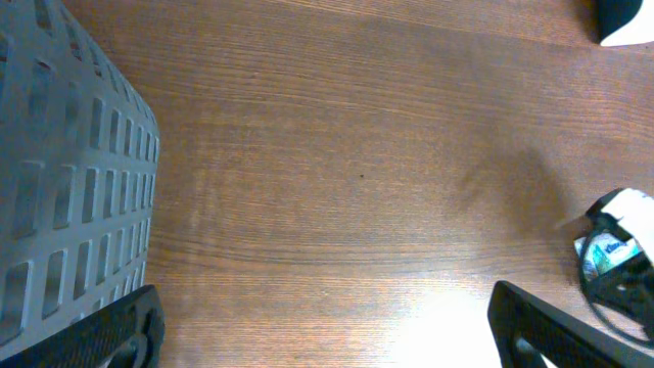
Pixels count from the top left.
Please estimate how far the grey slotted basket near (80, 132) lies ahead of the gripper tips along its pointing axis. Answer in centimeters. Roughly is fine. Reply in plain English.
The grey slotted basket near (80, 132) lies ahead of the gripper tips, along the gripper axis, by 7 cm.

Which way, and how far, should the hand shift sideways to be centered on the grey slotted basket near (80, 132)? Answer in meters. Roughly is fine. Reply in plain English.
In the left-right direction, the grey slotted basket near (80, 132) is displaced from the claw by 0.11 m left.

